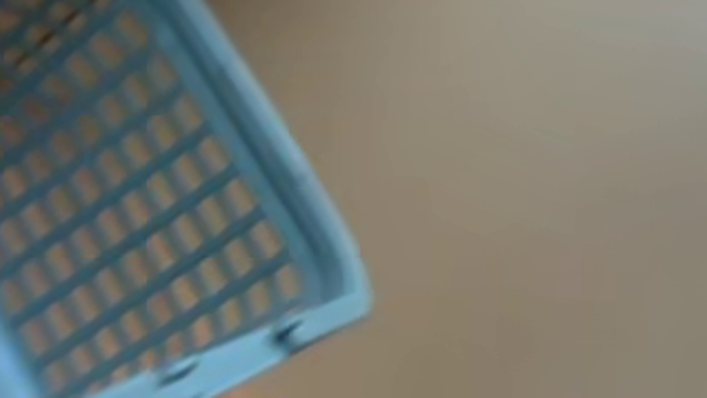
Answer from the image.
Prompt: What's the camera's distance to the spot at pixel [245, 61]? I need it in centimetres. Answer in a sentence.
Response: I'd say 84.7cm.

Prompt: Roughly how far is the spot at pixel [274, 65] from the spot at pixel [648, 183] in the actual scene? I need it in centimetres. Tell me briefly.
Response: Somewhere around 42.8cm.

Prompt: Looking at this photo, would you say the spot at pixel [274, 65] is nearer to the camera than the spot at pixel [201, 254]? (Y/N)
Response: N.

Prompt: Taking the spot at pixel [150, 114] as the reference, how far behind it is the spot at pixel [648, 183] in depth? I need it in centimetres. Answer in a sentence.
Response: The spot at pixel [648, 183] is farther by 18.5cm.

